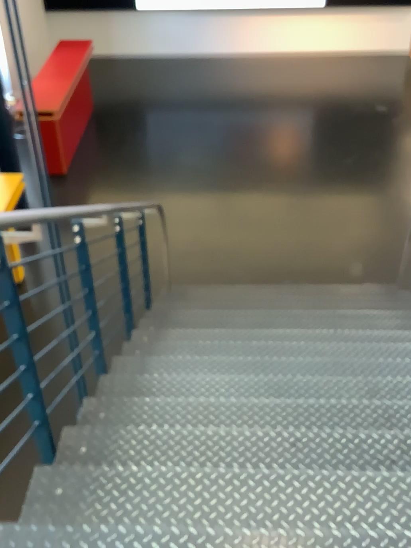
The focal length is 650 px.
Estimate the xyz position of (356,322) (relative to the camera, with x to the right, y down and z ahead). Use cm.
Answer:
(98, 31, 424)

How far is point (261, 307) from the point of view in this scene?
4678 millimetres

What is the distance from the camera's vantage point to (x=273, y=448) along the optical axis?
2218mm

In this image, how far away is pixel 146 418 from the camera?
250 centimetres

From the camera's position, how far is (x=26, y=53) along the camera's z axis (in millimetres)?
2147

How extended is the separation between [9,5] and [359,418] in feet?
6.27

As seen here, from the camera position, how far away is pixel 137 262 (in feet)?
14.2

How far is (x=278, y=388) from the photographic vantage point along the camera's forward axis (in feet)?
9.32

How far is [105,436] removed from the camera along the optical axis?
233 centimetres

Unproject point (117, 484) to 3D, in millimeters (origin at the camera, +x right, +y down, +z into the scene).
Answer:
(-263, 623, 1961)

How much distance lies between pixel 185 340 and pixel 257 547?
2.27m

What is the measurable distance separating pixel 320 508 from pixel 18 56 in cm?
170

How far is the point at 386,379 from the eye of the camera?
2.95m

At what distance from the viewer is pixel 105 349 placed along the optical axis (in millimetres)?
3488

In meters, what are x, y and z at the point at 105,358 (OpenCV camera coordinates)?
(-0.52, 0.44, 3.40)
